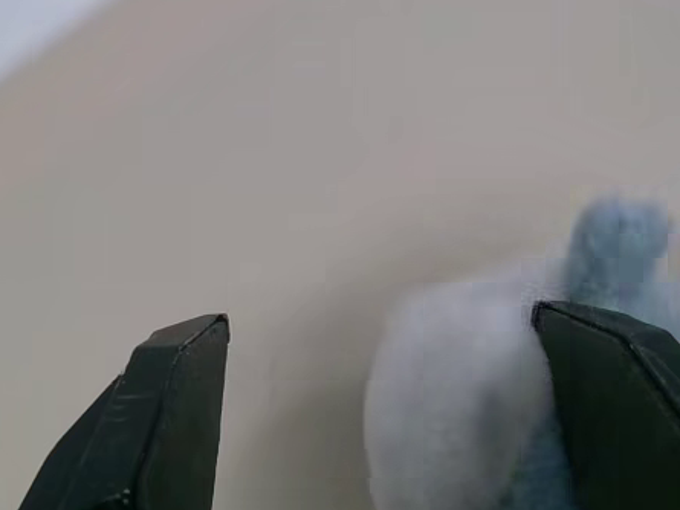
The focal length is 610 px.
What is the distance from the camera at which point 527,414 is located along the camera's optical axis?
0.312ft

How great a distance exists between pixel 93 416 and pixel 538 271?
0.08 m

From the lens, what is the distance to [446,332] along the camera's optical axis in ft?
0.36

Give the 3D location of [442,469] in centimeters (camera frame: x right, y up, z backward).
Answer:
(1.7, -3.5, -9.9)

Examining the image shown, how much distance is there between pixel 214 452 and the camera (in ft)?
0.29

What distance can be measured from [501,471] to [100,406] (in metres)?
0.06

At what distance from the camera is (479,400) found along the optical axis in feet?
0.33

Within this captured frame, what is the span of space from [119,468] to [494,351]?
65mm

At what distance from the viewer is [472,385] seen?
102 mm

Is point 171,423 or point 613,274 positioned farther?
point 613,274

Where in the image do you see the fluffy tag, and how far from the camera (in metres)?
[479,442], 0.097 metres

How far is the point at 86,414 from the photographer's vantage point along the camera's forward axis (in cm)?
6.8

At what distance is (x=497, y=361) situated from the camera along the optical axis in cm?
10.2

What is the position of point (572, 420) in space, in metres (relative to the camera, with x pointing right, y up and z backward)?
(0.035, -0.025, -0.090)

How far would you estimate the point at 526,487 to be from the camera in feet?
0.30

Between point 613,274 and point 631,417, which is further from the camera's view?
point 613,274

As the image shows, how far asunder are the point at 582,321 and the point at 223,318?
0.186ft
